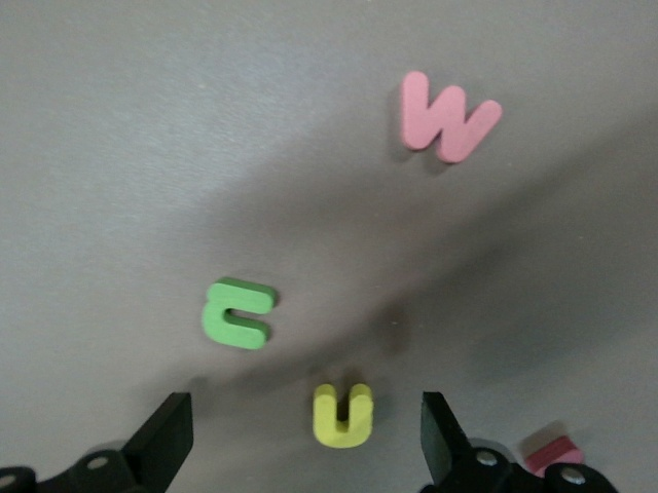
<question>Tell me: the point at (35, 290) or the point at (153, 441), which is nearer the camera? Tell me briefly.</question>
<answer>The point at (153, 441) is closer.</answer>
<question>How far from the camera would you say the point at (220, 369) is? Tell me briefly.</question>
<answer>Its depth is about 15.8 centimeters.</answer>
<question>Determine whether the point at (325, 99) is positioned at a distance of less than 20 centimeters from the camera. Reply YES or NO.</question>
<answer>YES</answer>
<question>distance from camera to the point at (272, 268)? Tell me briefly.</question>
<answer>Its depth is about 15.1 centimeters.</answer>
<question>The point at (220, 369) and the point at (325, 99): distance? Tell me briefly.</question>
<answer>About 11.1 centimeters, straight-line.</answer>
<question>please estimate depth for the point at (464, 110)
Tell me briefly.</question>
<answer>I'd estimate 13.6 centimeters.</answer>
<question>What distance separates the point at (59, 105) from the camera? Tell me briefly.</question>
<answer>13.7 centimeters, roughly.</answer>
